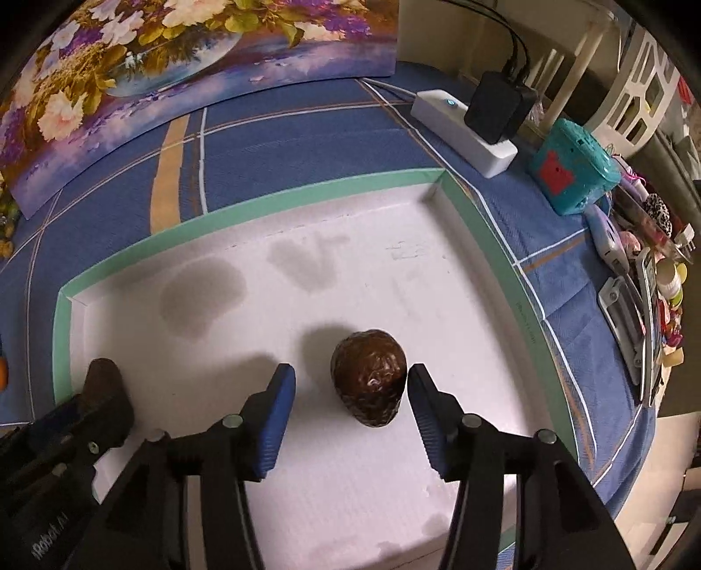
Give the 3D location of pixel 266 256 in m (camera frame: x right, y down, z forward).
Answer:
(-0.051, -0.027, 0.159)

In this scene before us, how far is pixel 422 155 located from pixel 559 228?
0.513ft

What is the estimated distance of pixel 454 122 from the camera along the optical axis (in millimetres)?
205

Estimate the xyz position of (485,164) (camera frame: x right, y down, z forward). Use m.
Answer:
(0.129, -0.128, 0.207)

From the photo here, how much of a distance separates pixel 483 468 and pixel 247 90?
1.236 ft

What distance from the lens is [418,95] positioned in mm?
216

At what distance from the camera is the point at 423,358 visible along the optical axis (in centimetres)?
14.5

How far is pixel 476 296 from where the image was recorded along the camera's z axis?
0.163 meters

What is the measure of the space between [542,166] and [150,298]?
0.370m

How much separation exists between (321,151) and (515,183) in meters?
0.192

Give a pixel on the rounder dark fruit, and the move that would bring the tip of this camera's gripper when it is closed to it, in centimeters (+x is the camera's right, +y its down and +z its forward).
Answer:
(369, 382), offset (0.7, -0.2, -2.1)

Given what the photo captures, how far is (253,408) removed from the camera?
0.084 m

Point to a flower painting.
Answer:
[175, 48]

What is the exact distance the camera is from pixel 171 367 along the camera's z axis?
0.423ft

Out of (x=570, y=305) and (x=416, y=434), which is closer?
(x=416, y=434)

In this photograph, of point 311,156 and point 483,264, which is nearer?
point 483,264

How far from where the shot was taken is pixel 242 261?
0.512 ft

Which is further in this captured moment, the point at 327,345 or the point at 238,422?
the point at 327,345

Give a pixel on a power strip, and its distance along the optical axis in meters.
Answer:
[465,132], 0.202 meters

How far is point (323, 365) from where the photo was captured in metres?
0.139
